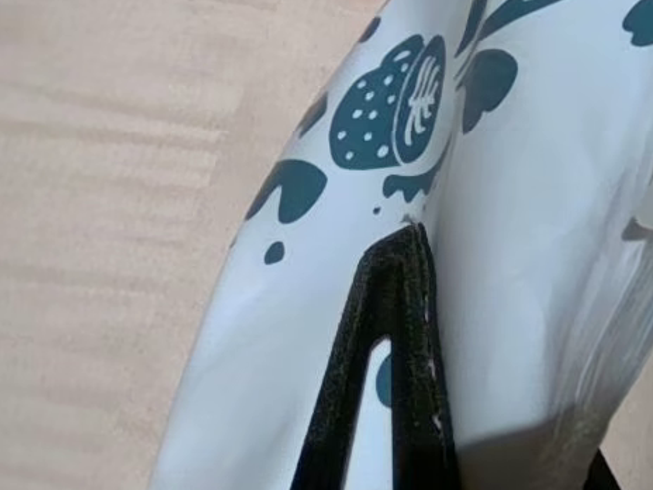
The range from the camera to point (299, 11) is 24.7 cm.
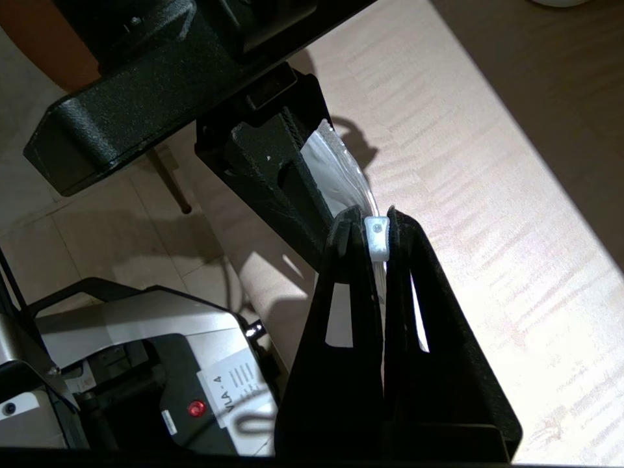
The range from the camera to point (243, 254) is 26.7 cm.
